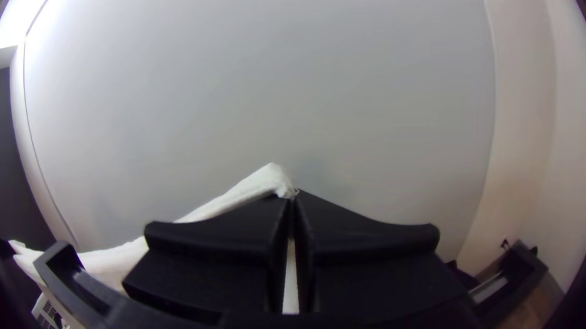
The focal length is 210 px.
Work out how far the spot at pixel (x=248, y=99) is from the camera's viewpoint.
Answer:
Around 15.2 in
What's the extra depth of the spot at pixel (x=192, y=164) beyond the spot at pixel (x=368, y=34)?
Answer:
Around 2.7 in
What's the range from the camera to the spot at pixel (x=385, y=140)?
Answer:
Around 16.5 in
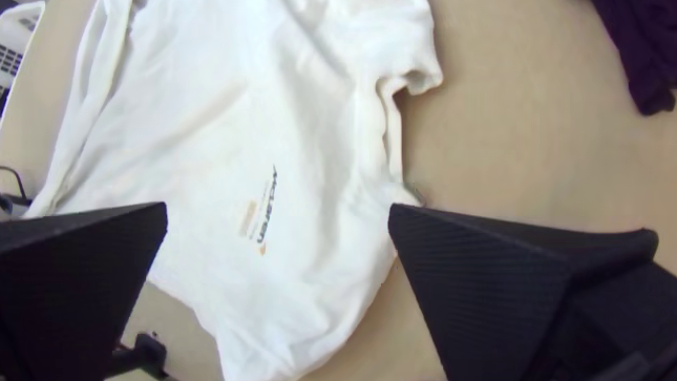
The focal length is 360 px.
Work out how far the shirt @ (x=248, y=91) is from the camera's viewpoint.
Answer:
Around 14.7 in
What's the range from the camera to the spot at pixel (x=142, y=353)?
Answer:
Around 14.0 in
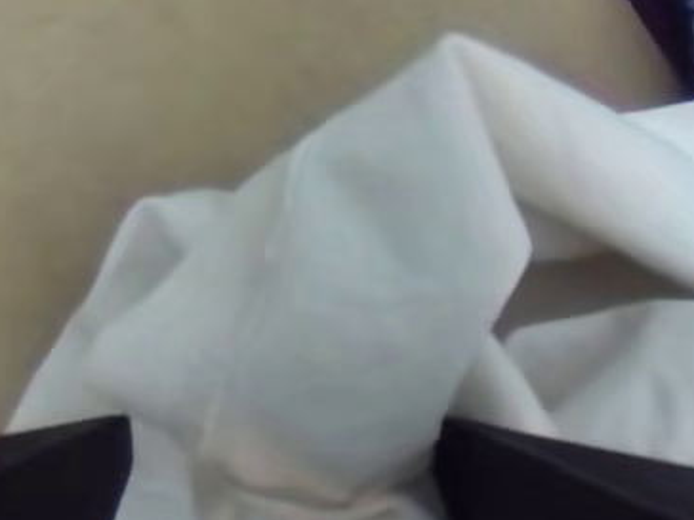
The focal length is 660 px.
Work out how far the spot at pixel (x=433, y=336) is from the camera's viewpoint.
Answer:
Around 4.3 in
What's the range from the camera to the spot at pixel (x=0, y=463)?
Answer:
Around 2.5 in
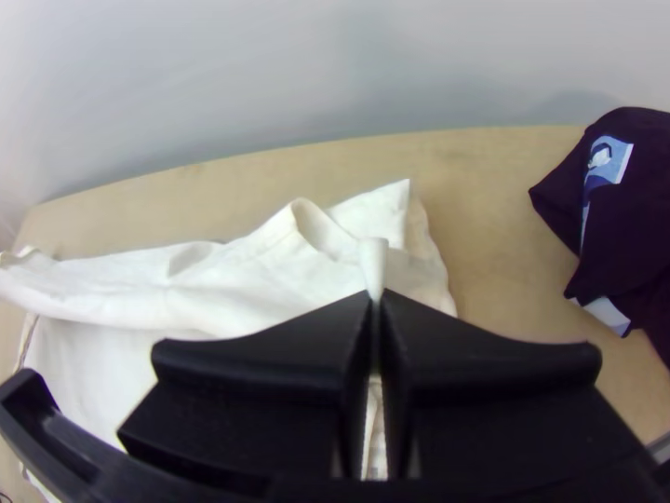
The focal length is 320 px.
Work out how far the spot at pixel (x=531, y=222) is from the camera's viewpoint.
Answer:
Around 9.0 in
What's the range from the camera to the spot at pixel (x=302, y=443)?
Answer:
Around 1.4 in
